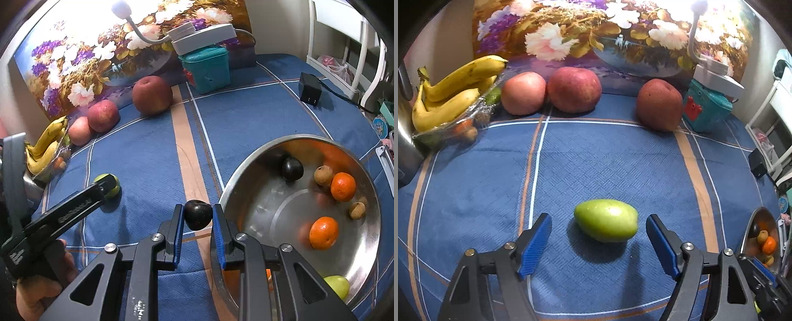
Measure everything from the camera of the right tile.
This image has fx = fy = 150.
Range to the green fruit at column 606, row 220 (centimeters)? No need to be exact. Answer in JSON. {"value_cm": 11}
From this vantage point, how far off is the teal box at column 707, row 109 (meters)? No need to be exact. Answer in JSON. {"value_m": 0.19}
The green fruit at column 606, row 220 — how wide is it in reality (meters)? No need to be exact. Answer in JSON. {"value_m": 0.05}
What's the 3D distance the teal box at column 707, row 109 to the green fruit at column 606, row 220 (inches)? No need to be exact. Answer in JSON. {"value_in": 9}
